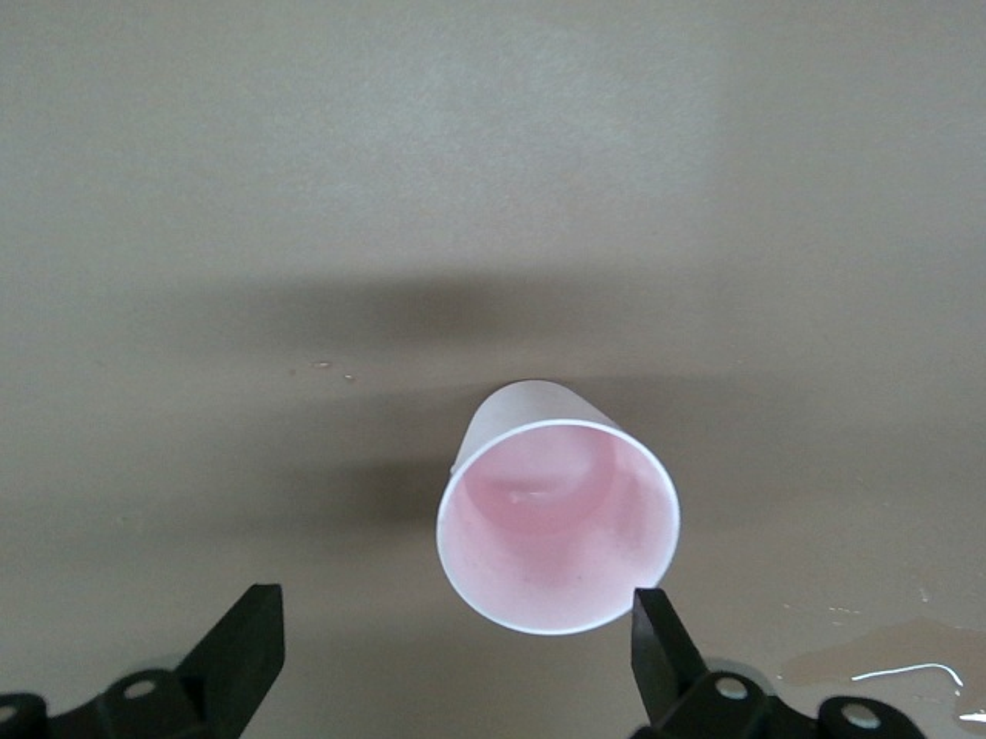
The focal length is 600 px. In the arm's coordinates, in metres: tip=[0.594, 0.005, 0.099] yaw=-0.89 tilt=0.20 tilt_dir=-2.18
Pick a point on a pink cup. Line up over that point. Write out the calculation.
Pink cup: at (560, 470)
Going straight down, the gripper lands at: (460, 544)
Offset right in the image ≈ 0.044 m
Offset up in the image ≈ -0.008 m (measured parallel to the ground, though from here the point appears above the landing spot)
Image right, in the arm's axes = (cos(yaw), sin(yaw)) = (cos(-0.89), sin(-0.89)) = (0.629, -0.777)
Image up, in the arm's axes = (-sin(yaw), cos(yaw)) = (0.777, 0.629)
Move = offset right * image right + offset up * image up = 0.044 * (0.629, -0.777) + (-0.008) * (0.777, 0.629) = (0.021, -0.039) m
Goal = tip + move = (0.594, 0.005) + (0.021, -0.039) = (0.615, -0.034) m
Length of the move = sqrt(0.021^2 + (-0.039)^2) = 0.044 m
Lined up before moving (within 0.02 m)? 0.044 >= 0.02, so no
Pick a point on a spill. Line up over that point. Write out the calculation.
Spill: at (915, 645)
Going straight down, the gripper lands at: (460, 544)
Offset right in the image ≈ 0.234 m
Offset up in the image ≈ -0.121 m
Image right, in the arm's axes = (cos(yaw), sin(yaw)) = (cos(-0.89), sin(-0.89)) = (0.629, -0.777)
Image up, in the arm's axes = (-sin(yaw), cos(yaw)) = (0.777, 0.629)
Move = offset right * image right + offset up * image up = 0.234 * (0.629, -0.777) + (-0.121) * (0.777, 0.629) = (0.053, -0.258) m
Goal = tip + move = (0.594, 0.005) + (0.053, -0.258) = (0.647, -0.253) m
Length of the move = sqrt(0.053^2 + (-0.258)^2) = 0.263 m
Lined up before moving (within 0.02 m)? 0.263 >= 0.02, so no
